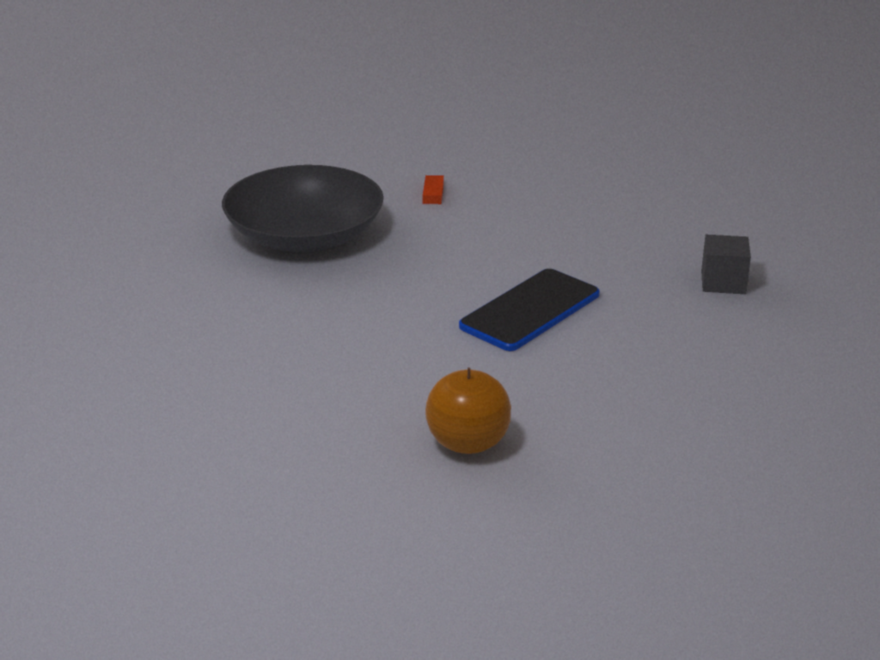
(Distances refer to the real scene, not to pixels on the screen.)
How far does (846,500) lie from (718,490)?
10.0cm

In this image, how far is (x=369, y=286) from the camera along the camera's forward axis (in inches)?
56.22

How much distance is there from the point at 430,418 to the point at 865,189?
2.282 feet

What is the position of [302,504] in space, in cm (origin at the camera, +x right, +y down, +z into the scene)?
(-10.8, 13.8, 113.5)

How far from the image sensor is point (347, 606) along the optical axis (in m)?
1.036

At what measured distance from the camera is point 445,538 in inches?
43.31

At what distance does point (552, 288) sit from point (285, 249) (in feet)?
0.897

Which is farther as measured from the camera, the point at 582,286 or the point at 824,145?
the point at 824,145

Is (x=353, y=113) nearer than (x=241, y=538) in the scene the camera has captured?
No

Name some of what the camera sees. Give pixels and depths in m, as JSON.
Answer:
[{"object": "phone", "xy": [528, 309], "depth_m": 1.374}, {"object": "bowl", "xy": [302, 206], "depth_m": 1.562}]

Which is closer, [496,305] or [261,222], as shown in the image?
[496,305]

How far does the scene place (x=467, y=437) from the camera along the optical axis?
3.799 ft

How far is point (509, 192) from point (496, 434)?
1.644ft

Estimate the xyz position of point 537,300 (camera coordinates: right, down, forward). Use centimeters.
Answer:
(9.4, -2.9, 138.9)

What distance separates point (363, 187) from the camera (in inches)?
60.85

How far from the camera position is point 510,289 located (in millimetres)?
1407

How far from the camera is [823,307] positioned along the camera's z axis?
1.393 metres

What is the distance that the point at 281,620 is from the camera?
3.359 feet
